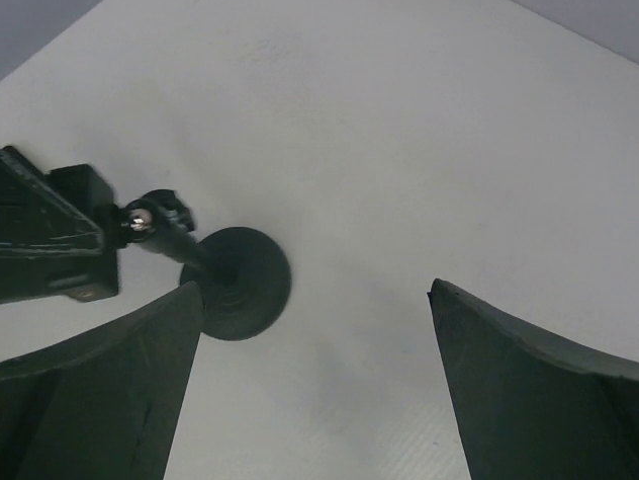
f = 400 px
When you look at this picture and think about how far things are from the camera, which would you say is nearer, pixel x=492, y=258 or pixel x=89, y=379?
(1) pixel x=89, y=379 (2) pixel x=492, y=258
(1)
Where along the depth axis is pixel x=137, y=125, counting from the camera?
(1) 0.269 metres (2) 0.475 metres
(2)
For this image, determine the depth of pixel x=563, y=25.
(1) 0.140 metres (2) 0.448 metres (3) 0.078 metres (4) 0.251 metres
(2)
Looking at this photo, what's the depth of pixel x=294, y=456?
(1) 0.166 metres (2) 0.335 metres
(2)
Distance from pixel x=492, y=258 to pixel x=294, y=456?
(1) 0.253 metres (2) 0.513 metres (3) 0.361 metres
(1)
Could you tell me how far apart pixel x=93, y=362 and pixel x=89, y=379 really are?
0.003 metres
